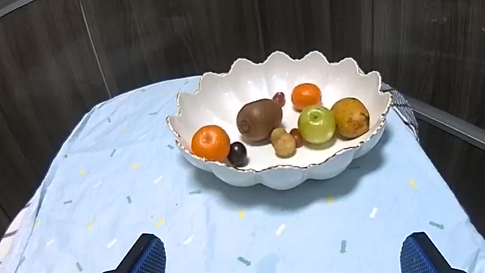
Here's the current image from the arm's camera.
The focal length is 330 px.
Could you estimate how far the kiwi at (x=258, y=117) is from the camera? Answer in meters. 0.417 m
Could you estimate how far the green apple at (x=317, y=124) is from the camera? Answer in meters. 0.400 m
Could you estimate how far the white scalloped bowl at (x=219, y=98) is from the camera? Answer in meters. 0.501 m
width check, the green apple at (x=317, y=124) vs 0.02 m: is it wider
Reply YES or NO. YES
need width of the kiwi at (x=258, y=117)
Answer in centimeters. 6.0 cm
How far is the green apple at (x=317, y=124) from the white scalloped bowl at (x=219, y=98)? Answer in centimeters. 17.9 cm
